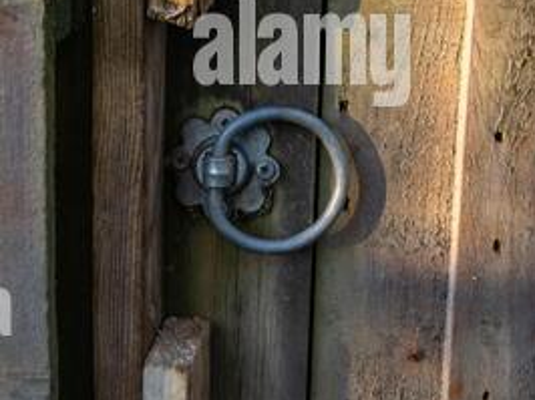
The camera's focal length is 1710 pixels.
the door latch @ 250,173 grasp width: 10.1cm
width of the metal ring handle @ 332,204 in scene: 8.2cm
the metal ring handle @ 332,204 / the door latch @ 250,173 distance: 5.0cm
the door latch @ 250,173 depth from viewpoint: 96.9cm
